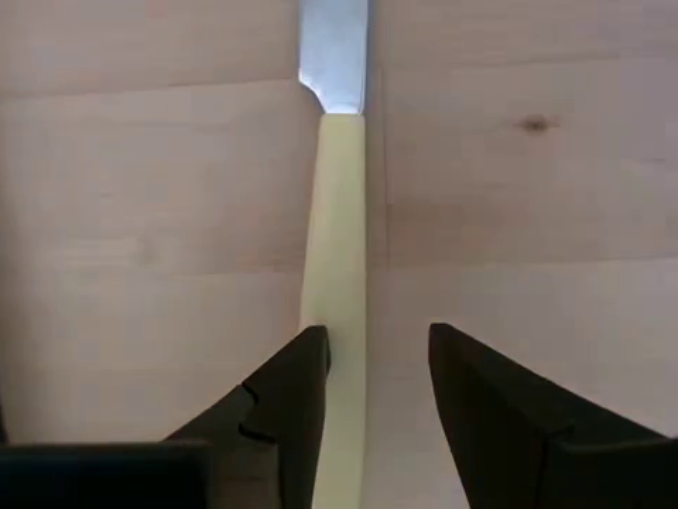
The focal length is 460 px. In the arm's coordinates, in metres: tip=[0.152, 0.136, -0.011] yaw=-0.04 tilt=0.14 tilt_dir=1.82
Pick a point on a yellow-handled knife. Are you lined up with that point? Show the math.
Yellow-handled knife: pixel (338, 211)
Where the gripper would land: (372, 338)
Offset right in the image: about -0.008 m
Offset up in the image: about 0.031 m
Image right, in the arm's axes = (cos(yaw), sin(yaw)) = (cos(-0.04), sin(-0.04)) = (0.999, -0.040)
Image up, in the arm's axes = (-sin(yaw), cos(yaw)) = (0.040, 0.999)
Move = offset right * image right + offset up * image up = -0.008 * (0.999, -0.040) + 0.031 * (0.040, 0.999) = (-0.007, 0.031) m
Target = tip + move = (0.152, 0.136) + (-0.007, 0.031) = (0.145, 0.167) m
Distance to move = sqrt((-0.007)^2 + 0.031^2) = 0.032 m
Lined up (within 0.02 m)? 0.032 >= 0.02, so no
